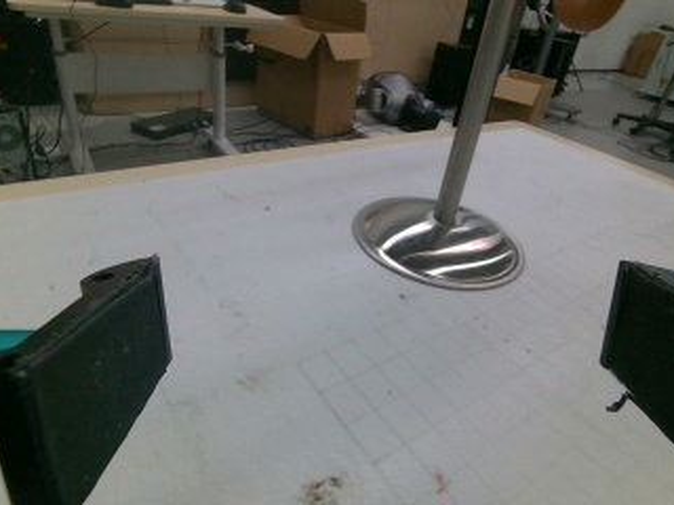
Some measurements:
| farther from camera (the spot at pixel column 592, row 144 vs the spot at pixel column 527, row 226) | the spot at pixel column 592, row 144 |
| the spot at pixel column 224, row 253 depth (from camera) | 34.2 centimeters |
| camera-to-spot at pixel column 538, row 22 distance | 341.4 centimeters |
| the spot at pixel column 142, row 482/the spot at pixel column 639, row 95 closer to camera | the spot at pixel column 142, row 482 |
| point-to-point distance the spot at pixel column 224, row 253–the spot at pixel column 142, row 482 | 17.8 centimeters |
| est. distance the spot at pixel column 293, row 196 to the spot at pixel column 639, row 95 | 497.2 centimeters |
